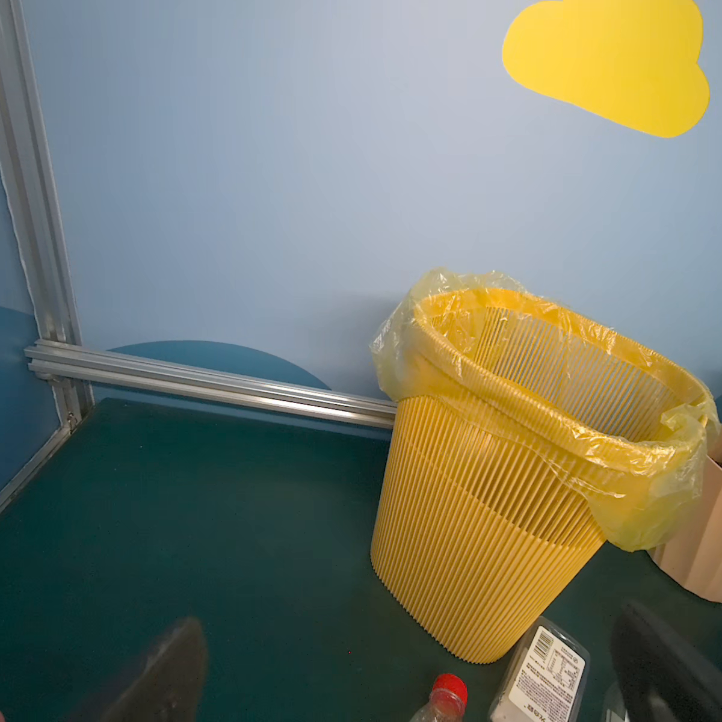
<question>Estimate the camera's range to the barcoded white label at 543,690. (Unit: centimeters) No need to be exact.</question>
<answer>Roughly 38 cm</answer>
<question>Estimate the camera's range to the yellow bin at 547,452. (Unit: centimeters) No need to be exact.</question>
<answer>Roughly 28 cm</answer>
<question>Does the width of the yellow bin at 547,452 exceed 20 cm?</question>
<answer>Yes</answer>
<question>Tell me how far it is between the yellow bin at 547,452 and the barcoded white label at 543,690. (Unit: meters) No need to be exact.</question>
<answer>Roughly 0.25 m</answer>
